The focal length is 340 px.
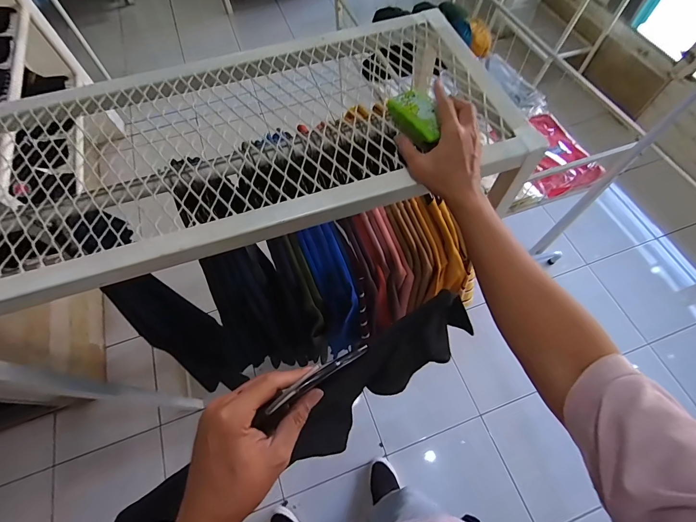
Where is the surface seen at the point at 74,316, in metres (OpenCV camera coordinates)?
(-1.120, 0.227, 1.390)

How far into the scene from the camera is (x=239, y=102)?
0.580m

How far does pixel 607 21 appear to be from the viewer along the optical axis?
1.933 m

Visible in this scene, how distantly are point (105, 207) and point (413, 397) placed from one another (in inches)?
51.99

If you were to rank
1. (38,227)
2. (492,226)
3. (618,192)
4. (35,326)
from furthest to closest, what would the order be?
1. (618,192)
2. (35,326)
3. (38,227)
4. (492,226)

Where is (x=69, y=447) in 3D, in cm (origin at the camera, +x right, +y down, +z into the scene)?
(-111.2, 74.7, 135.8)

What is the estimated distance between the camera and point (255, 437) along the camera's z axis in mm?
285

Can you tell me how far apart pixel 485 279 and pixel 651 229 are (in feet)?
7.631

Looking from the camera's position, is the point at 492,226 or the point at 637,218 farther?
the point at 637,218

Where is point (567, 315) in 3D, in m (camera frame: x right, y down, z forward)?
(0.223, 0.055, 0.345)

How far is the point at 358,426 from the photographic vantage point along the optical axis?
4.466 feet

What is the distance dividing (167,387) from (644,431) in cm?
160.7

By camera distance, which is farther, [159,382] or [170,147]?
[159,382]

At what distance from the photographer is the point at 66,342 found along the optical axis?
1.347 m

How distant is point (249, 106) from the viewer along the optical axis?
57.2cm

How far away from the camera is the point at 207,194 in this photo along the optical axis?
0.494 metres

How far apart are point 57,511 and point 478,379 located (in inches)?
65.70

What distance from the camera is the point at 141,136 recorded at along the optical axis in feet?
1.793

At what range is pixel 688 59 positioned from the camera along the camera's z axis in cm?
163.3

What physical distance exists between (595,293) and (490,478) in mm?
988

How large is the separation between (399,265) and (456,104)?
1.056 feet

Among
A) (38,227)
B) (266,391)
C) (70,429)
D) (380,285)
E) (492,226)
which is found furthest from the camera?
(70,429)

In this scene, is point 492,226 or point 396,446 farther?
point 396,446
